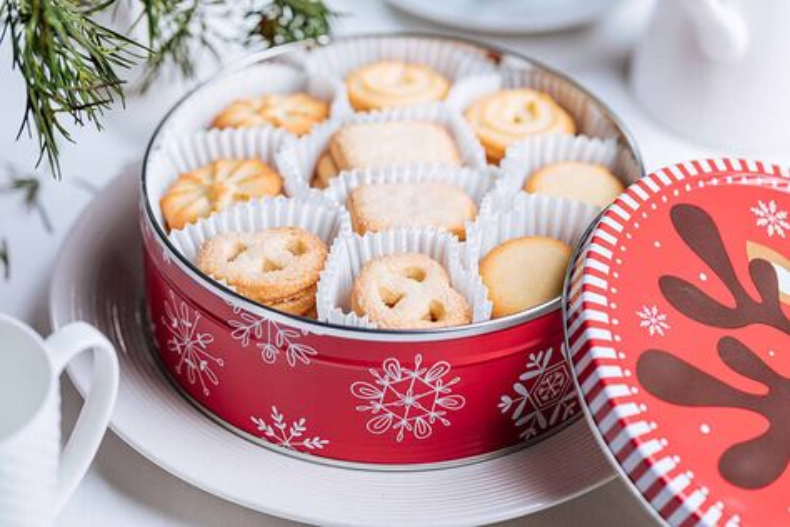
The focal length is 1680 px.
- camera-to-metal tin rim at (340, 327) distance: 0.60 m
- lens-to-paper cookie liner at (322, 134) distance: 0.72 m
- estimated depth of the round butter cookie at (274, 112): 0.73 m
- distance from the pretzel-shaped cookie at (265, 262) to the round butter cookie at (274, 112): 0.11 m
